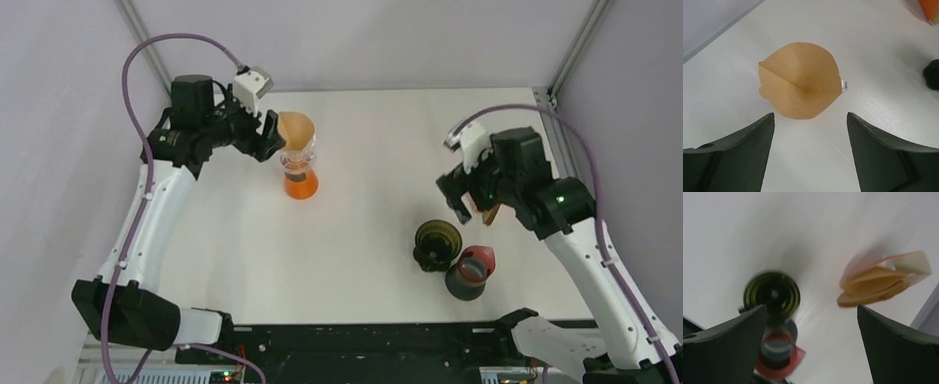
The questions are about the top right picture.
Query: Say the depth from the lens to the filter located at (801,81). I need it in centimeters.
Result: 27.2 cm
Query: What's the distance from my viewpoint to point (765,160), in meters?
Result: 0.121 m
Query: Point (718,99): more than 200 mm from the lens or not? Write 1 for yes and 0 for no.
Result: 1
